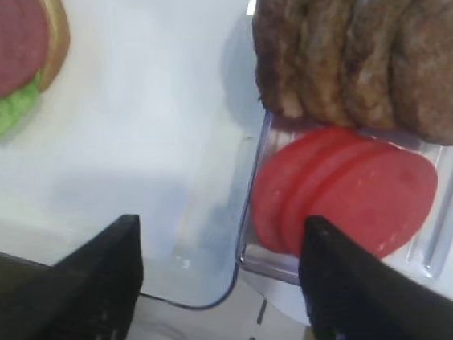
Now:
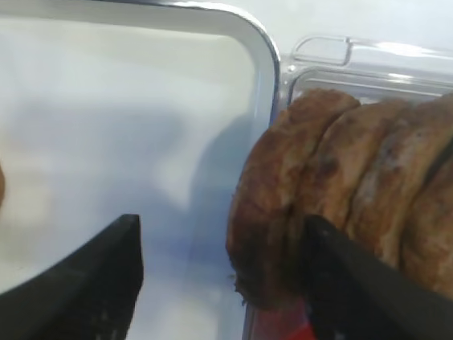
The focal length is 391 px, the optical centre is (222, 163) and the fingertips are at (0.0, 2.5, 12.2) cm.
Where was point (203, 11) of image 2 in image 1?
out of view
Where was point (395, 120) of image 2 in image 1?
out of view
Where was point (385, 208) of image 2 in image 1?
[377, 5]
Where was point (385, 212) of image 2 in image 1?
[378, 8]
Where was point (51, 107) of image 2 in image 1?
out of view
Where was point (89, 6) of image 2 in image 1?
out of view
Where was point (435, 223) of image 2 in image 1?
[417, 26]
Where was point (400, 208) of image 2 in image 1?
[390, 10]
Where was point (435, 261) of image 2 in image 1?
[416, 60]
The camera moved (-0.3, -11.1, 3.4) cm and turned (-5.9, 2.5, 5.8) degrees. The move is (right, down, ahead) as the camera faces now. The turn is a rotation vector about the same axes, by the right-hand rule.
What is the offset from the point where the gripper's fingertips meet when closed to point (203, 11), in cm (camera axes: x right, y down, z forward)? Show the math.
Match in image 1: out of view, so can't triangulate
Depth by eye ≈ 17.3 cm
Right of the camera = (x - centre x) · depth / focal length = (203 - 222) · 17.3 / 391 = -0.8 cm
Down from the camera = (y - centre y) · depth / focal length = (11 - 163) · 17.3 / 391 = -6.7 cm
From the fingertips = (right, down, depth) - fingertips = (-0.8, -6.7, 17.3) - (0.0, 2.5, 12.2) = (-0.8, -9.2, 5.1) cm
Between the fingers? no
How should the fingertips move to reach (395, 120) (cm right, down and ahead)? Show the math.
Match in image 1: out of view, so can't triangulate
Depth by eye ≈ 14.1 cm
Right of the camera = (x - centre x) · depth / focal length = (395 - 222) · 14.1 / 391 = 6.2 cm
Down from the camera = (y - centre y) · depth / focal length = (120 - 163) · 14.1 / 391 = -1.6 cm
From the fingertips = (right, down, depth) - fingertips = (6.2, -1.6, 14.1) - (0.0, 2.5, 12.2) = (6.2, -4.1, 1.9) cm
Between the fingers? no
